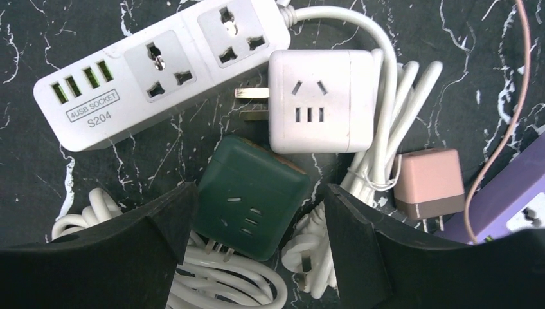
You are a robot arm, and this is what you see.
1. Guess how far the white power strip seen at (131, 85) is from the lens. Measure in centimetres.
17.0 cm
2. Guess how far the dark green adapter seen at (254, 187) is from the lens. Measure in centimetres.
15.3 cm
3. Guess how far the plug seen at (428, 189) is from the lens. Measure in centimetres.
18.9 cm
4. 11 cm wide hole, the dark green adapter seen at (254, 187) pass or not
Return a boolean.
true
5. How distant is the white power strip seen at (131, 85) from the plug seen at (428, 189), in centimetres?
20.5 cm
